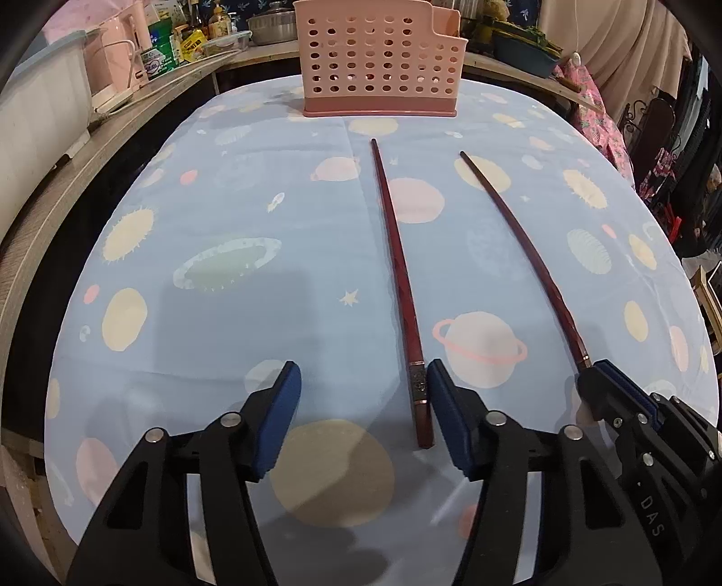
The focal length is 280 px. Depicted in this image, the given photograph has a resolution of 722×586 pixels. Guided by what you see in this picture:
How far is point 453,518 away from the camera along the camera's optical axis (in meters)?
0.086

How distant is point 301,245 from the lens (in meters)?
0.162

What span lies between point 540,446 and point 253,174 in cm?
24.9

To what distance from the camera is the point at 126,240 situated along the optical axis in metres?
0.170

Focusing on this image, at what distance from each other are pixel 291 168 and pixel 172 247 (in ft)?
0.368

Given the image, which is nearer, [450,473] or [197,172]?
[450,473]

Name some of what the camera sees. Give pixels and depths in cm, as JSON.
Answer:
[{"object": "planet-print cloth", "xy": [225, 216], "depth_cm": 17.7}]

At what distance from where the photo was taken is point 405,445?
0.106m

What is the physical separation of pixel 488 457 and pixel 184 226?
225 mm

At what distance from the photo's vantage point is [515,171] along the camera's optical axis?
0.212m

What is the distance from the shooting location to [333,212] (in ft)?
0.578

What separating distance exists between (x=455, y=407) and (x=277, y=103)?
39.1cm

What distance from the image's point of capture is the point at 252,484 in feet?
0.308

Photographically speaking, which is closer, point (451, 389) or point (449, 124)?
point (451, 389)

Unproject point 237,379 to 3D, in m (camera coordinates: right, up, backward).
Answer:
(-0.060, -0.042, -0.120)

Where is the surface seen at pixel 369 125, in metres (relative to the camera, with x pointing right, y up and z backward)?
(0.008, 0.168, -0.244)

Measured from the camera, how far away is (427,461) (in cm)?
10.1

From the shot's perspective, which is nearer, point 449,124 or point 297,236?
point 297,236
